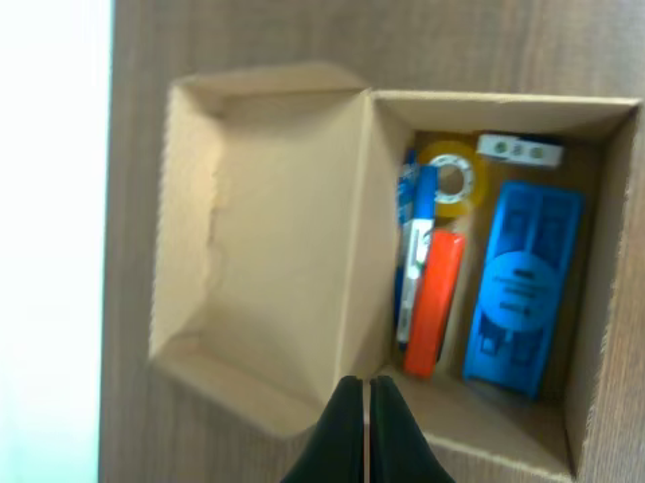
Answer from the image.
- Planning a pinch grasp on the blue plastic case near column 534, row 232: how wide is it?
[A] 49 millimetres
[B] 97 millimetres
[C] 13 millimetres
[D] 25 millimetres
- [A]
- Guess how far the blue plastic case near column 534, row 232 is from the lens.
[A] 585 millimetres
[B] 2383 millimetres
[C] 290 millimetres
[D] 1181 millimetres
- [C]
